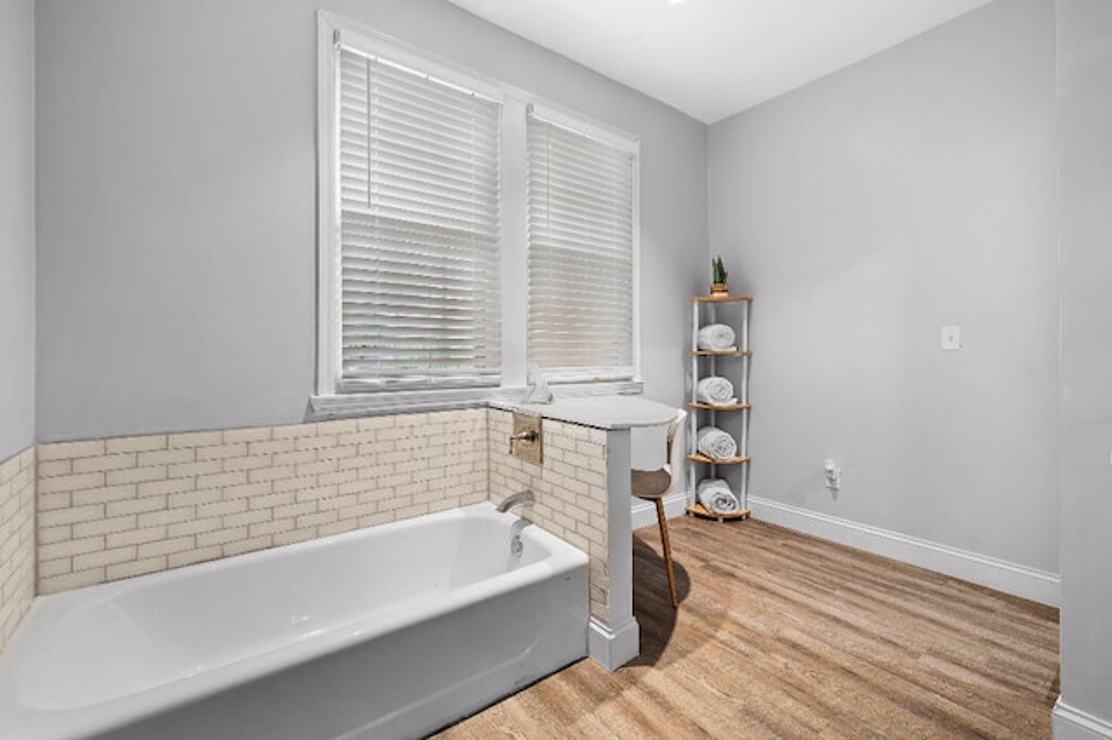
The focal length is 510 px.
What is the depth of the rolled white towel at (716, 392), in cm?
346.1
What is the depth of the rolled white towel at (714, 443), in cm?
342.2
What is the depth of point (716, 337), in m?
3.473
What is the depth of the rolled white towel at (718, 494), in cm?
346.3
